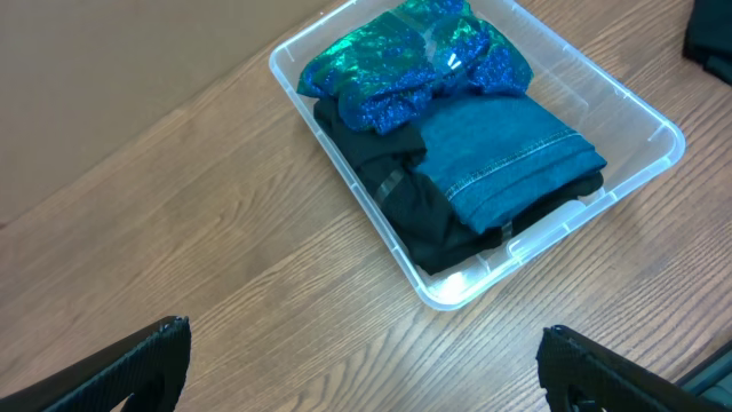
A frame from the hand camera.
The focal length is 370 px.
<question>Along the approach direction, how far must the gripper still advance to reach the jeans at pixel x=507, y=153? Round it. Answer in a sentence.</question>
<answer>The gripper's remaining advance to be level with the jeans at pixel x=507, y=153 is 31cm.</answer>
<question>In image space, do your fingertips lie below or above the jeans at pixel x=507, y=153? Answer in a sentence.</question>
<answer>The fingertips appear below the jeans at pixel x=507, y=153 in the photo.</answer>
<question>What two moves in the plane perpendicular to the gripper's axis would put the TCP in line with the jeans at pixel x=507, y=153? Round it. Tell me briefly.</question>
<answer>Go 15cm to the right and 5cm down.</answer>
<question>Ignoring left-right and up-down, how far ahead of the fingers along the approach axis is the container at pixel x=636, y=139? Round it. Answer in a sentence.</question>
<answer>Looking down the gripper's axis, the fingertips are behind the container at pixel x=636, y=139 by 29cm.</answer>
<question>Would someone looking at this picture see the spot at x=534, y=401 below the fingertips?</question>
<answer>Yes.</answer>
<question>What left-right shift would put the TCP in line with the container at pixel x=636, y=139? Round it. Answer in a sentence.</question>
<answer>Taken left-right from the claw, the container at pixel x=636, y=139 is located 27cm to the right.</answer>
